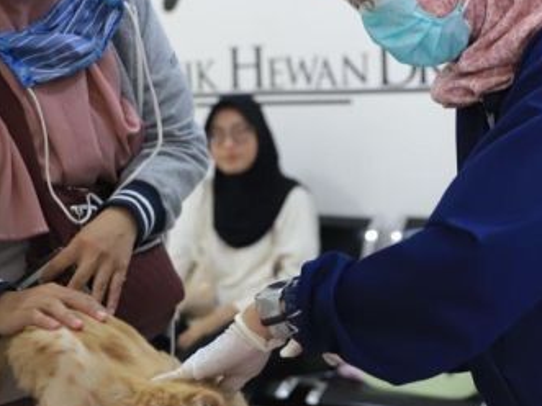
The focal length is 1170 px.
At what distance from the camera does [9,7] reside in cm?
181

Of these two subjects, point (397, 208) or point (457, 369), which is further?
point (397, 208)

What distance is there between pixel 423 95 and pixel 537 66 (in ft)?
11.5

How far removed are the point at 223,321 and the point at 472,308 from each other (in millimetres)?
3319

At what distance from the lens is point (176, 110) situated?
2011 millimetres

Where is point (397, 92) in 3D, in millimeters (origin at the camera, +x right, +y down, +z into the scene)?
(526, -461, 4843)

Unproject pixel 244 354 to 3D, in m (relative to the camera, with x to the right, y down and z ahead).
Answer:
(-0.03, 0.19, 1.49)

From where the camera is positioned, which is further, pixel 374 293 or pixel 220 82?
pixel 220 82

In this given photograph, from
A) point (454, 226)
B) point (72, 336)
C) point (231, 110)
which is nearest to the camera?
point (454, 226)

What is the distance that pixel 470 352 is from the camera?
1304 mm

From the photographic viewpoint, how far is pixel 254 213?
4811mm

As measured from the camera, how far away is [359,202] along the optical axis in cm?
502

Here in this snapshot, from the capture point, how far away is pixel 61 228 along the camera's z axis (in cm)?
178

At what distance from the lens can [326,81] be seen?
5.03m

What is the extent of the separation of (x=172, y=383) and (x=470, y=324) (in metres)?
0.43

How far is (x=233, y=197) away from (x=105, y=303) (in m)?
3.06

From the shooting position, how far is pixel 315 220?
4797mm

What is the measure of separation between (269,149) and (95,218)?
10.0ft

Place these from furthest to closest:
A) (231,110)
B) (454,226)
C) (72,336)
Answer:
(231,110) → (72,336) → (454,226)

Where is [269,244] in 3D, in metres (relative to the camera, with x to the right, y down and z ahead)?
(-0.01, 0.17, 4.81)

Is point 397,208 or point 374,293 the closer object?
point 374,293

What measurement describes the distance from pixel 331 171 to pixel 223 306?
791mm

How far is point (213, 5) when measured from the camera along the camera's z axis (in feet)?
17.4
